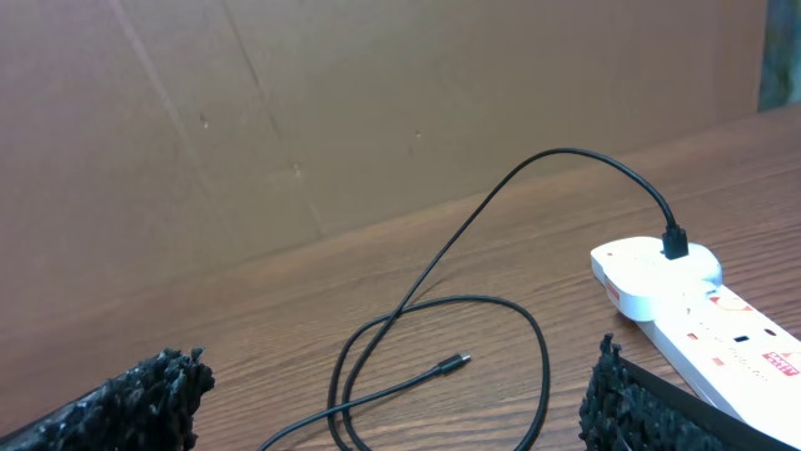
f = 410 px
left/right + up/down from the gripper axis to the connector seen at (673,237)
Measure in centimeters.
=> right 18.9 and down 5.2
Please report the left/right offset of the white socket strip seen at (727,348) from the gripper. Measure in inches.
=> right 8.0
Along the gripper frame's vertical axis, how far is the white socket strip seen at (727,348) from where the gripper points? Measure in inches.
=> down 4.0
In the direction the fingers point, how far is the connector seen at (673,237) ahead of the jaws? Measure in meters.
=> 0.177
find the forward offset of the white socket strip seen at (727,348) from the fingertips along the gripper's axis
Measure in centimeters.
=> 12.3
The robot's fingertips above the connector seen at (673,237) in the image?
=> no
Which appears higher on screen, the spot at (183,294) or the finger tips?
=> the spot at (183,294)
